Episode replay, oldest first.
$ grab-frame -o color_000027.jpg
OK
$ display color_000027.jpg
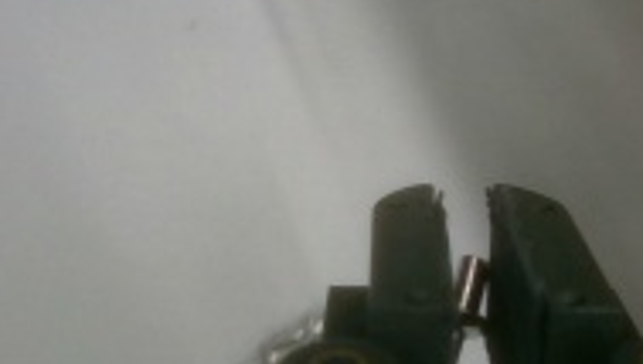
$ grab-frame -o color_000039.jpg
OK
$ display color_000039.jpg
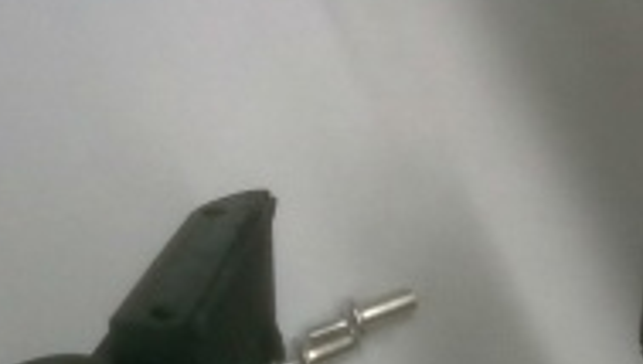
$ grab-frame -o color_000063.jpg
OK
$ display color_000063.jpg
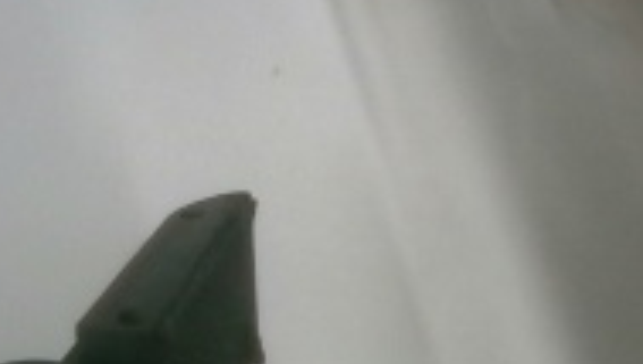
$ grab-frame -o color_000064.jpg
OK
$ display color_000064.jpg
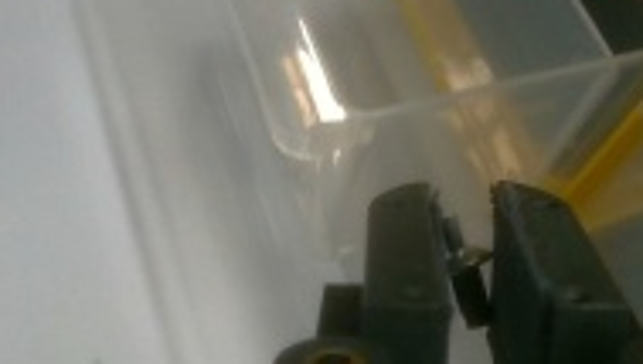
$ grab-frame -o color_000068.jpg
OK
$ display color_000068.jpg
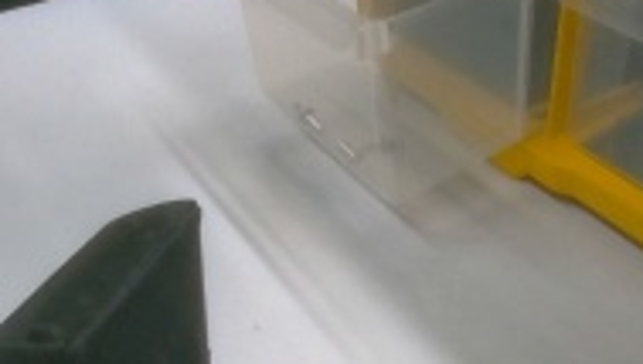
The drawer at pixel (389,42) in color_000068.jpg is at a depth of 23.8 centimeters.
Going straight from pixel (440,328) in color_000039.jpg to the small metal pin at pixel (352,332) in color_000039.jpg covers 1.7 centimeters.
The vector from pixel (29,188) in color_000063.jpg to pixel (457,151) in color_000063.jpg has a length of 10.3 centimeters.
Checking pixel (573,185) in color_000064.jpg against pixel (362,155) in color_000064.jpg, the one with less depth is pixel (362,155) in color_000064.jpg.
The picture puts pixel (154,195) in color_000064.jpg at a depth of 24.4 centimeters.
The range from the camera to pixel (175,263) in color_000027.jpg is 17.8 centimeters.
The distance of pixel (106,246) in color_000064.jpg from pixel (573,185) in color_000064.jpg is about 14.4 centimeters.
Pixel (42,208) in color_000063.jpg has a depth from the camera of 18.0 centimeters.
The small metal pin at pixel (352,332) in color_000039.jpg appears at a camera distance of 14.0 centimeters.
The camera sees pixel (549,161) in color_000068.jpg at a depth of 29.8 centimeters.
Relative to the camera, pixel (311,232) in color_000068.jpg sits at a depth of 31.2 centimeters.
